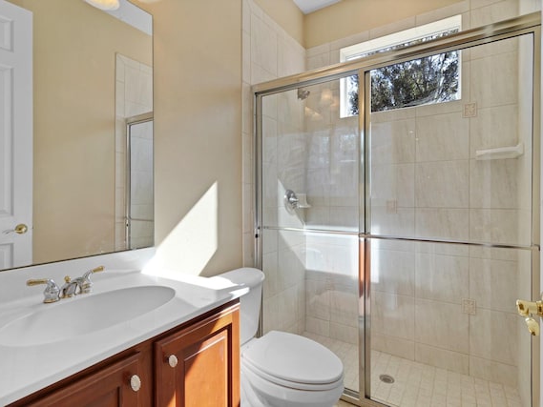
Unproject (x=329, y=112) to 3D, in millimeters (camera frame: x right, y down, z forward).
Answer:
(401, -625, 2081)

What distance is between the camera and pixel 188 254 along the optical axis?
1.64 meters

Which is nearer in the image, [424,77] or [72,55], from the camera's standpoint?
[72,55]

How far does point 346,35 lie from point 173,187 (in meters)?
1.93

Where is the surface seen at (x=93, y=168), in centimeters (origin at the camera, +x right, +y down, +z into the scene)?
(-76, -15, 128)

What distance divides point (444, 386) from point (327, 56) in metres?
2.57

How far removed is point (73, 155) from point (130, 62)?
524 millimetres

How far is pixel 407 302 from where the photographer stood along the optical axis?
6.80 ft

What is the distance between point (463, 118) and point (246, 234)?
152 centimetres

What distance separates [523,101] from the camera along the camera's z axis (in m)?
1.53

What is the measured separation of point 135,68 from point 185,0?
544 millimetres

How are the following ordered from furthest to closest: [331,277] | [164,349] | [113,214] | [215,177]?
[331,277] → [215,177] → [113,214] → [164,349]

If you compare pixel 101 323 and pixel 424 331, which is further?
pixel 424 331

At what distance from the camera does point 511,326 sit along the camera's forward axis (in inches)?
67.0

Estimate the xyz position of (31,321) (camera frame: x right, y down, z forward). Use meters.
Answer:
(-0.74, 0.36, 0.92)

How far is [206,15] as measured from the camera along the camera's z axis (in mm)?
1754

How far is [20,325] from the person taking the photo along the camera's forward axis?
89 centimetres

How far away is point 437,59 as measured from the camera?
1.75 meters

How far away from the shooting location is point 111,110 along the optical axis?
4.39 feet

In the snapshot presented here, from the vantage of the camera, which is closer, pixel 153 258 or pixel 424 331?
pixel 153 258

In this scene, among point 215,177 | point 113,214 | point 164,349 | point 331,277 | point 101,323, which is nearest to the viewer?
point 164,349

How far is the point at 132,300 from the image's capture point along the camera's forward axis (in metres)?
1.17

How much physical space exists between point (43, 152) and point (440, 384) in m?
2.47
